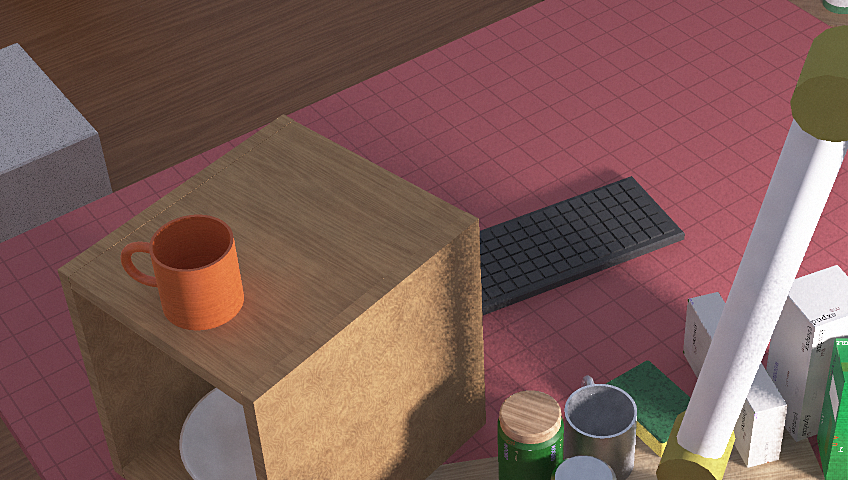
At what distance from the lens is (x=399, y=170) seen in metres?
2.139

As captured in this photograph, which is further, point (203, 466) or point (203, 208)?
point (203, 466)

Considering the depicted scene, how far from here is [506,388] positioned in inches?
72.25

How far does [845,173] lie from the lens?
6.851ft

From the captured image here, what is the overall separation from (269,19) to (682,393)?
2004 mm

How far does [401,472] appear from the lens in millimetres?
1691

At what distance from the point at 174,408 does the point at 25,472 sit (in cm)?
92.7

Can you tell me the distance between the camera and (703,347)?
178.4cm

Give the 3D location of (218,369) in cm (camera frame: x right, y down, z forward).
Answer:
(-19.0, 12.0, 145.0)

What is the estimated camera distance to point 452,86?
227.4cm

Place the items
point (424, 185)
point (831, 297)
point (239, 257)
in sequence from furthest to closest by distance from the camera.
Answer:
point (424, 185), point (831, 297), point (239, 257)

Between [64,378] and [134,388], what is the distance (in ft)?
0.686

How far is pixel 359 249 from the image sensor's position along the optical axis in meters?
1.562

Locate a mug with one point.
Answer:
[196, 288]

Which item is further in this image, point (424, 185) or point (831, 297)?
point (424, 185)

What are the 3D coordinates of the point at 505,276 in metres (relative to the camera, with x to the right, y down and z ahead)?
(0.101, 0.045, 1.950)

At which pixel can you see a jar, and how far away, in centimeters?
(529, 436), 158.7 centimeters

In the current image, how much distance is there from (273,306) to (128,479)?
14.64 inches

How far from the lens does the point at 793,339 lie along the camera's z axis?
66.35 inches
